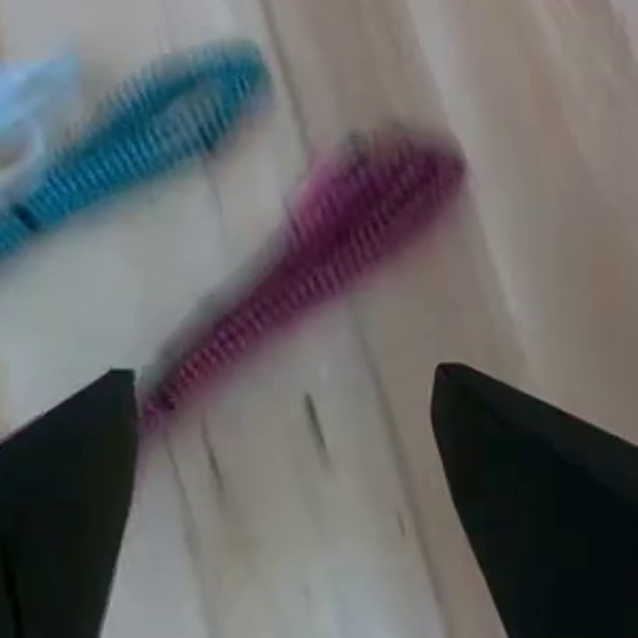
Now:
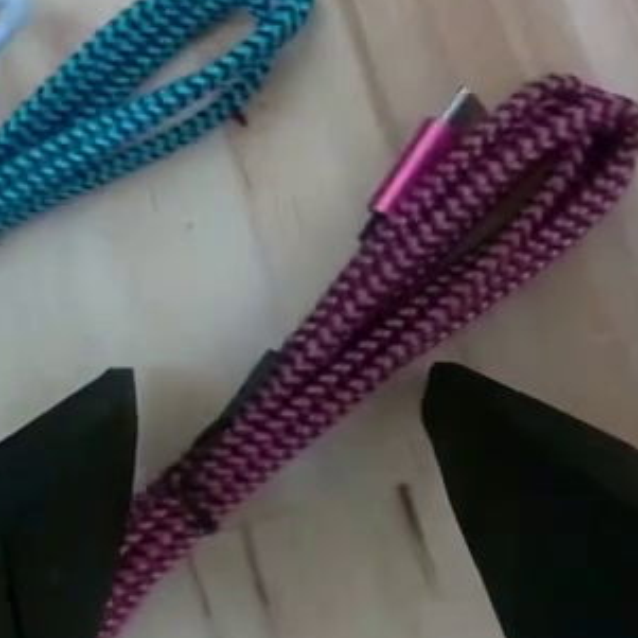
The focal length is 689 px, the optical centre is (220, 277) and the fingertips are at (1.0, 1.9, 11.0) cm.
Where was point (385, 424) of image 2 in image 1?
[293, 349]
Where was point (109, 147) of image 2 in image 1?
[122, 168]
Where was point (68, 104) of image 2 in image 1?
[96, 140]
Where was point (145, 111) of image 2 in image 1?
[147, 145]
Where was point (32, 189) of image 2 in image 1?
[72, 193]
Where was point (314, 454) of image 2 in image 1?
[247, 368]
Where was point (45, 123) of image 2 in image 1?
[81, 152]
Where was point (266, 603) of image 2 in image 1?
[217, 477]
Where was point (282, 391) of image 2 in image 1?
[224, 324]
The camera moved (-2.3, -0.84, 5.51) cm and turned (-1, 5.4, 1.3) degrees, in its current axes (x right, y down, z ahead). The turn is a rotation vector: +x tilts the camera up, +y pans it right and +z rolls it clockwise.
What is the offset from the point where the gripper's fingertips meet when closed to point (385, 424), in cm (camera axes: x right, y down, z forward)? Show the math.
Same point in image 1: (293, 349)
Lens distortion: small
Without the rotation = (293, 349) rotated by (1, -5.4, -1.3) degrees = (229, 336)
Disparity in x = 229 − 385 = -156 px
Pixels from centre = 229 − 220 = 9 px
Depth = (focal length × move right − pixels from centre × move ahead) ÷ disparity = (689 × (-2.3) − 9 × 5.51) ÷ (-156) = (-1584.7 − 49.59) ÷ (-156) = -1634.29 ÷ (-156) = 10.5 cm
Right of the camera = (x − centre x) × depth ÷ focal length = (385 − 220) × 10.5 ÷ 689 = 2.5 cm
Down from the camera = (y − centre y) × depth ÷ focal length = (424 − 277) × 10.5 ÷ 689 = 2.2 cm
From the fingertips = (right, down, depth) − fingertips = (2.5, 2.2, 10.5) − (1.0, 1.9, 11.0) = (1.5, 0.3, -0.5) cm
Between the fingers? yes
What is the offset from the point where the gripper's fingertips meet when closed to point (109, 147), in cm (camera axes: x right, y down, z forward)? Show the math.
Same point in image 1: (122, 168)
Lens distortion: small
Without the rotation = (122, 168) rotated by (1, -5.4, -1.3) degrees = (52, 157)
Disparity in x = 52 − 109 = -57 px
Pixels from centre = 52 − 220 = -168 px
Depth = (focal length × move right − pixels from centre × move ahead) ÷ disparity = (689 × (-2.3) − (-168) × 5.51) ÷ (-57) = (-1584.7 − (-925.68)) ÷ (-57) = -659.02 ÷ (-57) = 11.6 cm
Right of the camera = (x − centre x) × depth ÷ focal length = (109 − 220) × 11.6 ÷ 689 = -1.9 cm
Down from the camera = (y − centre y) × depth ÷ focal length = (147 − 277) × 11.6 ÷ 689 = -2.2 cm
From the fingertips = (right, down, depth) − fingertips = (-1.9, -2.2, 11.6) − (1.0, 1.9, 11.0) = (-2.9, -4.1, 0.6) cm
Between the fingers? no
